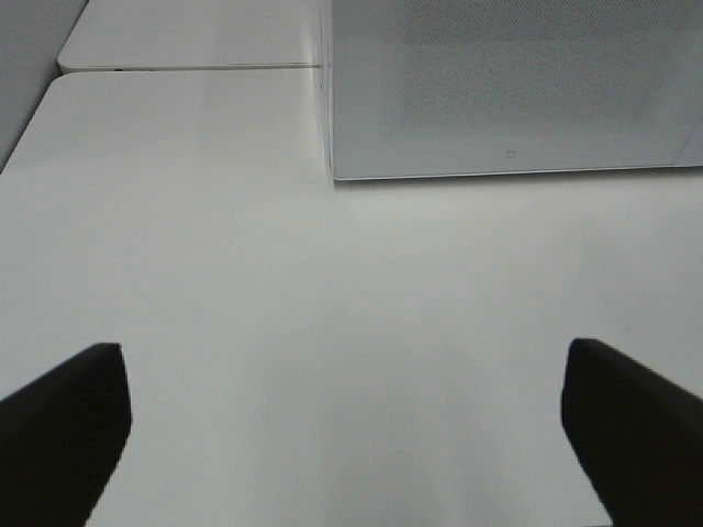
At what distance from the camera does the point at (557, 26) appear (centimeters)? ~40.7 centimeters
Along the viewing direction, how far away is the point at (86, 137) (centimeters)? ~58.0 centimeters
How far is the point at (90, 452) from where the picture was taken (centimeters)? ~10.4 centimeters
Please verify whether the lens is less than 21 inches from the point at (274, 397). yes
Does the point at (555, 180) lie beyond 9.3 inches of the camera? yes
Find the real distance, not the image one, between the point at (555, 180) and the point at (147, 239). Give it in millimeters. ~384 millimeters
